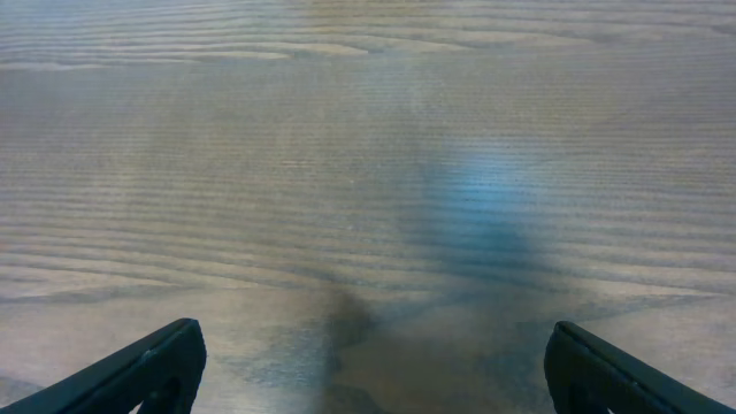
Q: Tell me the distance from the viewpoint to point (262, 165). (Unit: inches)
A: 9.4 in or so.
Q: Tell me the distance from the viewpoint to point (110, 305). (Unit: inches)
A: 7.9 in or so.
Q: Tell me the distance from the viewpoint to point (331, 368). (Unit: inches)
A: 6.9 in or so.
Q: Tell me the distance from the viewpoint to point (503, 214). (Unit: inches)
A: 8.0 in or so.
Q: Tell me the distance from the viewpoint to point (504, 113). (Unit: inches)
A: 9.4 in or so.
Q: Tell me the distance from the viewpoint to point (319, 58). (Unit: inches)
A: 11.1 in or so.
